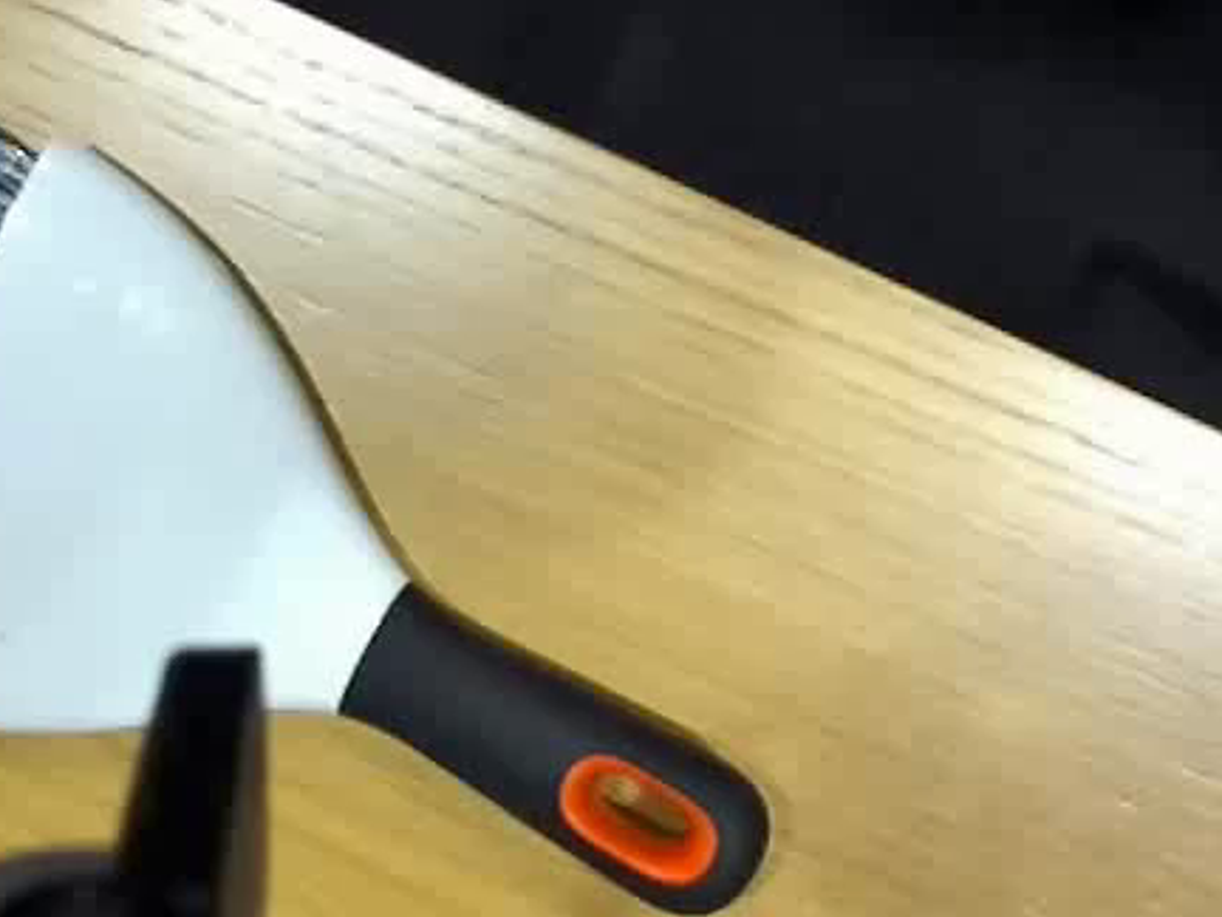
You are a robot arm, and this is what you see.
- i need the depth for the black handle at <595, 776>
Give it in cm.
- The black handle at <595, 776> sits about 46.8 cm away.
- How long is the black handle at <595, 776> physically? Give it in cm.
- Around 10.1 cm long.
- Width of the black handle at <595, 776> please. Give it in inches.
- Roughly 1.3 in.
